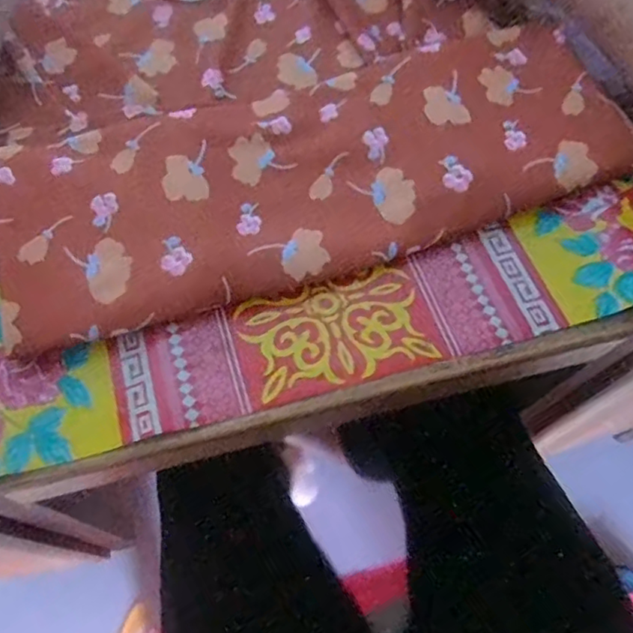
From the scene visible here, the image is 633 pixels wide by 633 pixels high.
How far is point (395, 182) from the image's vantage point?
0.968ft

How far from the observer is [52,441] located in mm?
243

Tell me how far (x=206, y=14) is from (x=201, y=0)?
0.017m

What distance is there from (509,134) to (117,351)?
0.223 metres

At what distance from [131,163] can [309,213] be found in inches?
3.57

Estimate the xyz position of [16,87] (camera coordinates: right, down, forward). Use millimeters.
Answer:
(-169, -129, 308)

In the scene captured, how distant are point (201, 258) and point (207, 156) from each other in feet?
0.188

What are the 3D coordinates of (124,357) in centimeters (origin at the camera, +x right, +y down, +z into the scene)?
(-8.8, 1.9, 26.1)

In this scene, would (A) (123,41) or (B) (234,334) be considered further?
(A) (123,41)

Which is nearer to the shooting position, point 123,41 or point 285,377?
point 285,377

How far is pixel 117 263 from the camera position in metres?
0.258

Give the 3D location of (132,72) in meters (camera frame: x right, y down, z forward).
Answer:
(-0.108, -0.144, 0.329)

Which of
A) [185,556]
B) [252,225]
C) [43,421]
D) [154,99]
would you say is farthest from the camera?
[185,556]

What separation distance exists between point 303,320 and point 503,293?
0.096m

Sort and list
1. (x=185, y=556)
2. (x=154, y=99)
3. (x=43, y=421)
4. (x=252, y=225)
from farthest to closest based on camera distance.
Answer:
(x=185, y=556) → (x=154, y=99) → (x=252, y=225) → (x=43, y=421)

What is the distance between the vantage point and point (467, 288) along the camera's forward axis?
0.290 meters

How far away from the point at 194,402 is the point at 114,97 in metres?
0.185

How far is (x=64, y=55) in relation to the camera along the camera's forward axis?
33.0 cm

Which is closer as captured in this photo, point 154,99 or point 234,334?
point 234,334

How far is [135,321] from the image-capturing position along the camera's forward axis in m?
0.255

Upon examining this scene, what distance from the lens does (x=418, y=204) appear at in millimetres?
290

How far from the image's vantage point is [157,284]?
0.257 meters

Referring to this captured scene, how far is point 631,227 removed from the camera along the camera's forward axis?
0.304m
